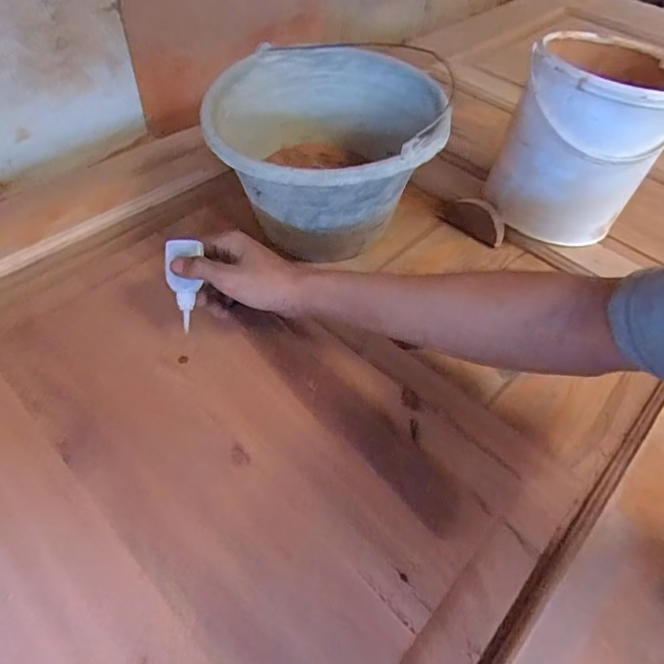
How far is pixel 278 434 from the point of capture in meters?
0.40

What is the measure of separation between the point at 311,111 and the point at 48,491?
500mm

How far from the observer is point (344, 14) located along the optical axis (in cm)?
104.7

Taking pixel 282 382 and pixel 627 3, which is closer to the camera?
pixel 282 382

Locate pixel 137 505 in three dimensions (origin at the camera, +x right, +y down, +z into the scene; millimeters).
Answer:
(-152, 135, 360)

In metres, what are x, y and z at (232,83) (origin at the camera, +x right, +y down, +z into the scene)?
(-0.109, -0.272, 0.506)

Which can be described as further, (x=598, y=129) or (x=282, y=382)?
(x=598, y=129)

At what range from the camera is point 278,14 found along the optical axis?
36.80 inches

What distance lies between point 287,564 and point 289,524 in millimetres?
29

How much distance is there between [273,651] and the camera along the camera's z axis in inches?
12.12

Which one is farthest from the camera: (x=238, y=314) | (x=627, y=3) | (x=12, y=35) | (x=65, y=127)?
(x=627, y=3)

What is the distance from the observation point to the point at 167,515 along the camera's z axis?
0.36m

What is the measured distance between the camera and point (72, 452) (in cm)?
38.3

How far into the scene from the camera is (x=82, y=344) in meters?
0.45

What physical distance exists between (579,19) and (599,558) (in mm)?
1290

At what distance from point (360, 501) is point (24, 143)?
29.73 inches

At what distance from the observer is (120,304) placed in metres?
0.48

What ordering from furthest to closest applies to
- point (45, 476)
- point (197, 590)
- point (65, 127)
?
point (65, 127)
point (45, 476)
point (197, 590)

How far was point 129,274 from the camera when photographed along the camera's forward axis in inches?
19.84

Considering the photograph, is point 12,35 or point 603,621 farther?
point 12,35

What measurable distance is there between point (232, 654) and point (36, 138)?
784 millimetres

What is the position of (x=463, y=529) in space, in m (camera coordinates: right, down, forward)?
(0.103, 0.155, 0.363)

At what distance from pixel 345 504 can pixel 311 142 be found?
44.9 centimetres
